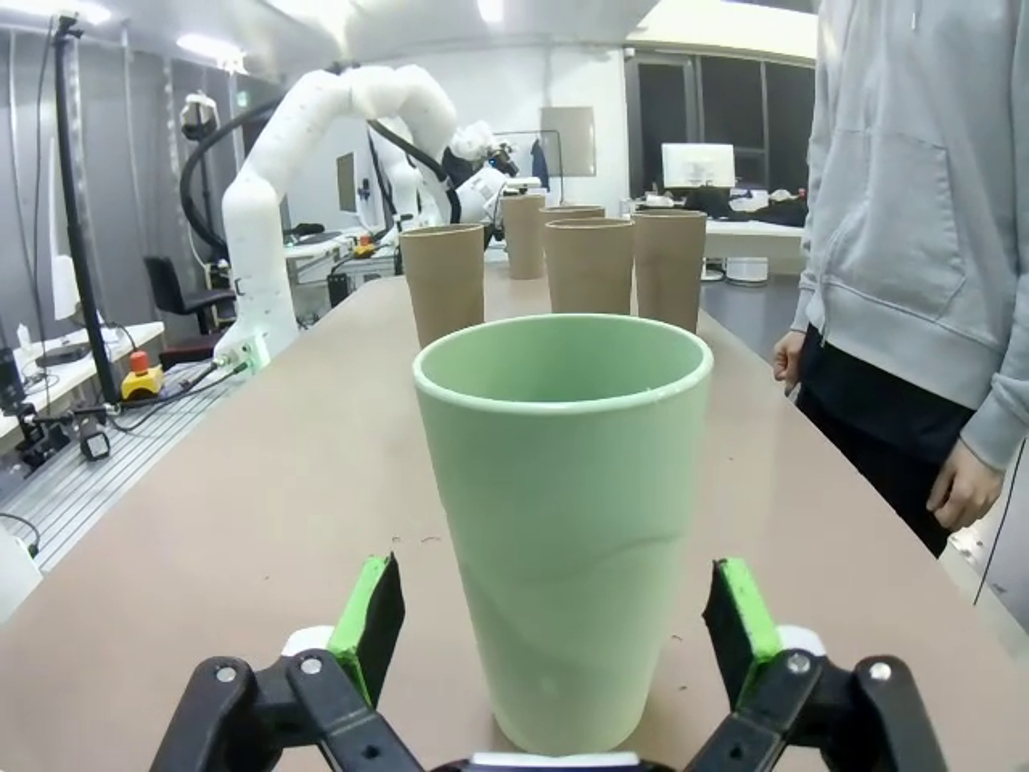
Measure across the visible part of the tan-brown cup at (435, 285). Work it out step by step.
Actual span ≈ 7.6 cm
Edges: (410, 289), (483, 278)
Apparent span = √((483 − 410)² + (289 − 278)²) = 74 px
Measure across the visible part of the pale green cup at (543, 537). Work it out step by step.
Actual span ≈ 6.9 cm
Edges: (455, 552), (690, 513)
Apparent span = √((690 − 455)² + (552 − 513)²) = 238 px
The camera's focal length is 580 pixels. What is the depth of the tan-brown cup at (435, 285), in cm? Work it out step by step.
Distance from the camera = focal length × actual span / apparent span = 580 × 7.6 / 74 = 59.6 cm
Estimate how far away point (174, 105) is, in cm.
394.3
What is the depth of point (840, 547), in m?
0.312
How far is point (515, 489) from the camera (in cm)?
14.0
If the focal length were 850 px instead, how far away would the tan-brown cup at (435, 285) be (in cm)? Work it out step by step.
Distance from the camera = focal length × actual span / apparent span = 850 × 7.6 / 74 = 87.3 cm
